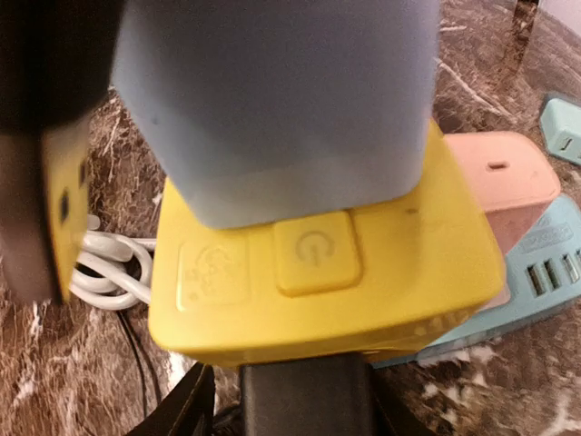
Determine the lateral and vertical displacement of the end effector required to align it with the pink charger in the gripper's frame.
A. left 66 mm, down 66 mm
B. right 66 mm, up 66 mm
C. right 66 mm, down 66 mm
D. left 66 mm, up 66 mm
B.
Along the gripper's forward direction, how far do the fingertips have left to the pink charger? (in millimeters)
8 mm
